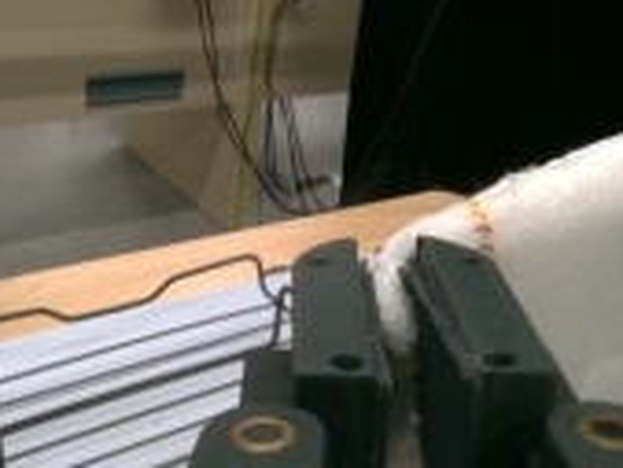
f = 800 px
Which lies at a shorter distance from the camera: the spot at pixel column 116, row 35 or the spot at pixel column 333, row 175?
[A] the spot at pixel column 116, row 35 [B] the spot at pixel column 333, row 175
[A] the spot at pixel column 116, row 35

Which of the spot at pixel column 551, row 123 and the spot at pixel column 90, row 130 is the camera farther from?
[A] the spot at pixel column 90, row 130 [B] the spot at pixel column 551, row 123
[A] the spot at pixel column 90, row 130

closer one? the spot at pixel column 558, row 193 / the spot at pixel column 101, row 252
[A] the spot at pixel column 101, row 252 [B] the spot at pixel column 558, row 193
[B] the spot at pixel column 558, row 193

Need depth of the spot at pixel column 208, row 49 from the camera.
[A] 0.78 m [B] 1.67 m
[B] 1.67 m

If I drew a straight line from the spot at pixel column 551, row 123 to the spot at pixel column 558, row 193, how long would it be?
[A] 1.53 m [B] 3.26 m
[A] 1.53 m

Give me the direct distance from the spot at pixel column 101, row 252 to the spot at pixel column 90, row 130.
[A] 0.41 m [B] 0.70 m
[B] 0.70 m

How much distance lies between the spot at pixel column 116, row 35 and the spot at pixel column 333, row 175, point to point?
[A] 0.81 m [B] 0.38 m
[A] 0.81 m

